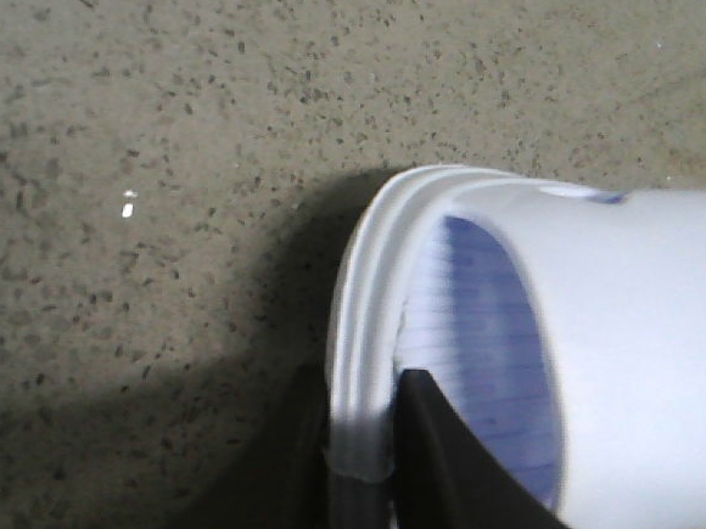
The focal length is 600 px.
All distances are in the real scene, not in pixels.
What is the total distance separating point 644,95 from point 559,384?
241 millimetres

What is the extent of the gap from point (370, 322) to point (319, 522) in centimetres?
3.3

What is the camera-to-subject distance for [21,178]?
115 mm

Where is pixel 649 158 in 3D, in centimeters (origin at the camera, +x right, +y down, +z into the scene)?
(13.9, -5.0, 28.0)

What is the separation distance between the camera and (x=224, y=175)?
0.141 meters

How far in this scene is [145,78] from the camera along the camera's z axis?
13.4 cm

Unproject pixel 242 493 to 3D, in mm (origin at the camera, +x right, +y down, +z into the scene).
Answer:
(-13, 27, 73)

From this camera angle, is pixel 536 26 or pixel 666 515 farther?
pixel 536 26

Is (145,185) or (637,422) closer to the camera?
(637,422)

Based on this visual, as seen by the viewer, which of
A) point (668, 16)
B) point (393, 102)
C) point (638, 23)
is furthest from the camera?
point (668, 16)

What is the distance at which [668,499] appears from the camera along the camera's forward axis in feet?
0.364

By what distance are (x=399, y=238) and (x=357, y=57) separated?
8.6 cm

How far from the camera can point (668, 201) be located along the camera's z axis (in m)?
0.131

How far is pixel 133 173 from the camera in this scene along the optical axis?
0.420 ft

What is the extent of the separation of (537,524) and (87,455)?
8.1cm

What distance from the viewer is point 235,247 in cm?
13.9

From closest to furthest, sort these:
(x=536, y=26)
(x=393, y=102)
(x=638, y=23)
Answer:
1. (x=393, y=102)
2. (x=536, y=26)
3. (x=638, y=23)

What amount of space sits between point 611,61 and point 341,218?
0.627ft

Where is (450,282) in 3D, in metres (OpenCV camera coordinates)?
(0.021, 0.004, 0.130)

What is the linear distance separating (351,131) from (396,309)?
0.080 m

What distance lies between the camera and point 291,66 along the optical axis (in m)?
0.160

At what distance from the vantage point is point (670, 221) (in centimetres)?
12.4

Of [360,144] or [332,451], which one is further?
[360,144]
